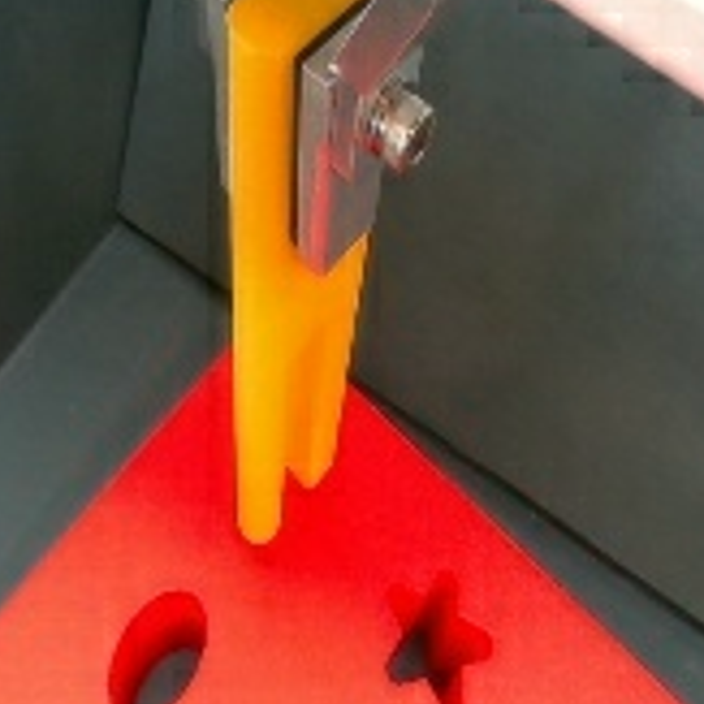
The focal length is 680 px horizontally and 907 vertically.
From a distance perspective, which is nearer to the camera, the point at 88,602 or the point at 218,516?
the point at 88,602

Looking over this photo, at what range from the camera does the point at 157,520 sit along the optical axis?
24.1cm

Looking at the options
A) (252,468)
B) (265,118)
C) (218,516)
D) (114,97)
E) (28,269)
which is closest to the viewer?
(265,118)

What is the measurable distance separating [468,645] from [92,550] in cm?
13.6

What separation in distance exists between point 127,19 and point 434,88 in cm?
16.0

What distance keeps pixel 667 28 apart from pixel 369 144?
5.4 centimetres

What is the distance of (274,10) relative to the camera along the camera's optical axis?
0.369ft

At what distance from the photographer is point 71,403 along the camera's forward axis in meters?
0.311

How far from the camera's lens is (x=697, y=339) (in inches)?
11.41

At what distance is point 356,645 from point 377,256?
142 mm

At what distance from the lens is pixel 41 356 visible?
0.319 meters

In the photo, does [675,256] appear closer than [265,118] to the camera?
No

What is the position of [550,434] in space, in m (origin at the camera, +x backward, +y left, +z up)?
(-0.310, -0.086, -0.027)

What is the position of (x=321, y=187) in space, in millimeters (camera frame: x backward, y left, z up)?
(-123, 6, 23)

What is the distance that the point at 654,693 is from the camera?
0.241m

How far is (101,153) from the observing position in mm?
342

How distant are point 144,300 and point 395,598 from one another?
179 millimetres

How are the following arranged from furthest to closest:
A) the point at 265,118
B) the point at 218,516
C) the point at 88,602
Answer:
the point at 218,516 → the point at 88,602 → the point at 265,118

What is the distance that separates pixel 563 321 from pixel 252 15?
0.222 metres

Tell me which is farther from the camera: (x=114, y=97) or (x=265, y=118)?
(x=114, y=97)

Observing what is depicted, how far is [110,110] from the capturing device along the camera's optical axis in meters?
0.339

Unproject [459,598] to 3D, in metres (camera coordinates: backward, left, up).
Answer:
(-0.246, -0.037, -0.065)

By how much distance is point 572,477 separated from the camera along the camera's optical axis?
309 millimetres
